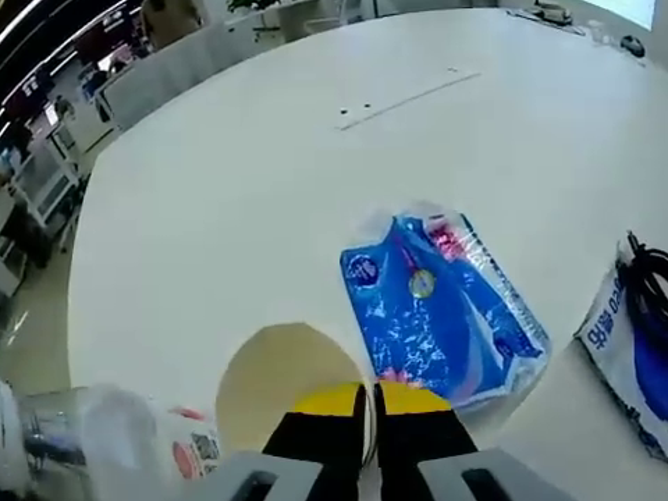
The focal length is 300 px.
[request] I need to know which is nearer the camera, the bench at 265,159 or the cup at 281,382.
[reply] cup
[request] I need to know which is nearer the camera, pixel 429,234 or the blue pack at 439,319.
[reply] blue pack at 439,319
[request] I need to know which is nearer the camera, pixel 180,142 or pixel 183,301.
[reply] pixel 183,301
[request] I need to know which is nearer the camera, pixel 326,361 or pixel 429,242.
[reply] pixel 326,361
[request] I need to know which is nearer the camera, pixel 359,7 or pixel 253,256.
[reply] pixel 253,256
[request] Can you estimate how far the bench at 265,159 is from the cup at 281,382? Use inches. Leave out the unit.
[reply] 11.2
